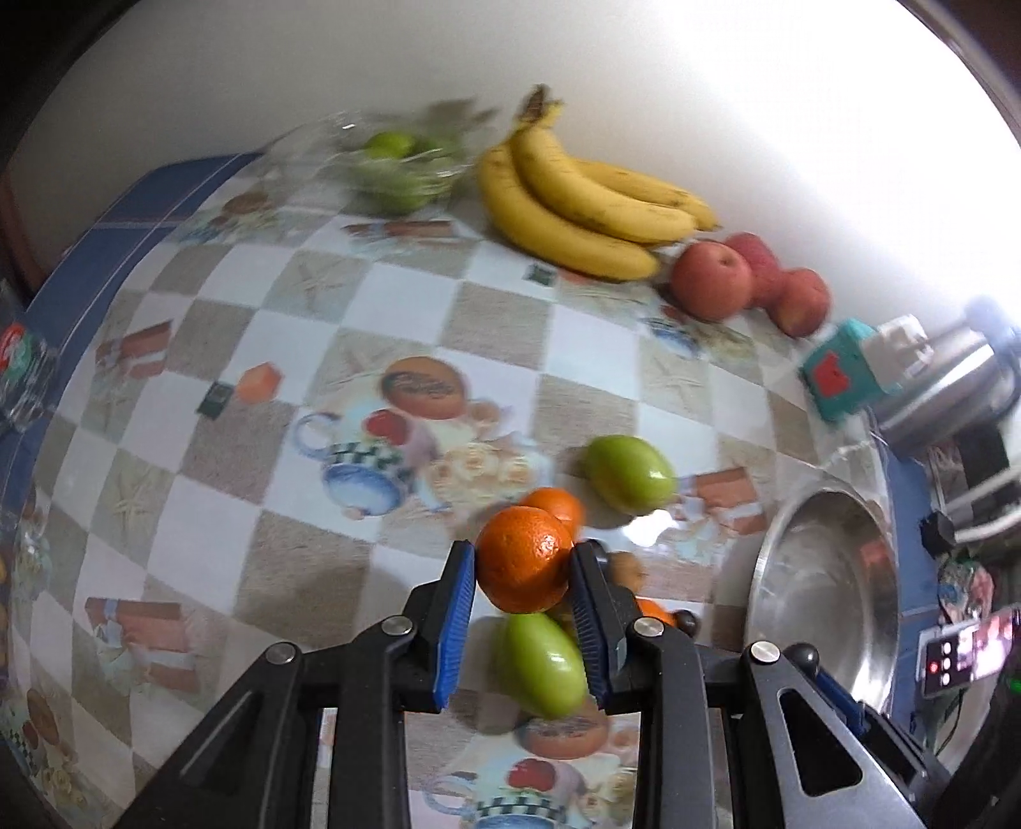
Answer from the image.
Q: Which would a lidar pulse from the camera bounce back from later: the green fruit at [625, 470] or the orange at [522, 548]?
A. the orange
B. the green fruit
A: B
Q: Suppose a cable pulls the green fruit at [625, 470] and the orange at [522, 548] toward the lens at the same speed. Does the orange at [522, 548] arrive first?
A. yes
B. no
A: A
Q: Which half of the frame is the worse place to drop a tool that must not touch the part of the steel bowl at [824, 585], left or right?
A. left
B. right
A: B
